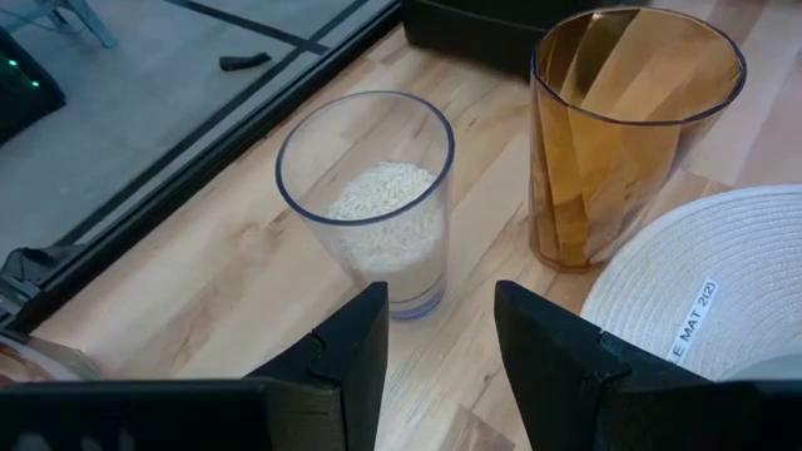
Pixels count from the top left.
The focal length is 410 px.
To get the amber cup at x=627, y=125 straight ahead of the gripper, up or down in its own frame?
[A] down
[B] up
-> B
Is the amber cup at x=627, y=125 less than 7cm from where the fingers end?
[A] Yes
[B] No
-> B
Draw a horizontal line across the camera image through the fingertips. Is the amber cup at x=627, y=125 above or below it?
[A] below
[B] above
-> B
